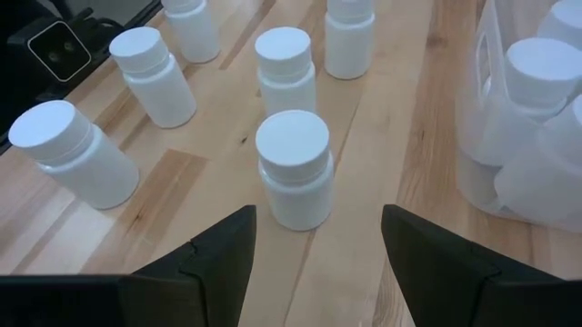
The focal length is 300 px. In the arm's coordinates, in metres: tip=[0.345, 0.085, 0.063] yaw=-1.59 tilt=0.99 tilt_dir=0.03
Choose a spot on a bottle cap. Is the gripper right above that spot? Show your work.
Bottle cap: at (51, 130)
Spot straight below the gripper: (317, 276)
Offset right in the picture ≈ -0.142 m
Offset up in the picture ≈ 0.058 m
Picture right, in the arm's axes = (cos(yaw), sin(yaw)) = (cos(-1.59), sin(-1.59)) = (-0.019, -1.000)
Picture up, in the arm's axes = (-sin(yaw), cos(yaw)) = (1.000, -0.019)
Move = offset right · picture right + offset up · picture up = -0.142 · (-0.019, -1.000) + 0.058 · (1.000, -0.019) = (0.061, 0.141) m
New position = tip + move = (0.345, 0.085) + (0.061, 0.141) = (0.406, 0.226) m
Distance to move = √(0.061² + 0.141²) = 0.154 m
Lined up (within 0.02 m)? 0.154 ≥ 0.02, so no
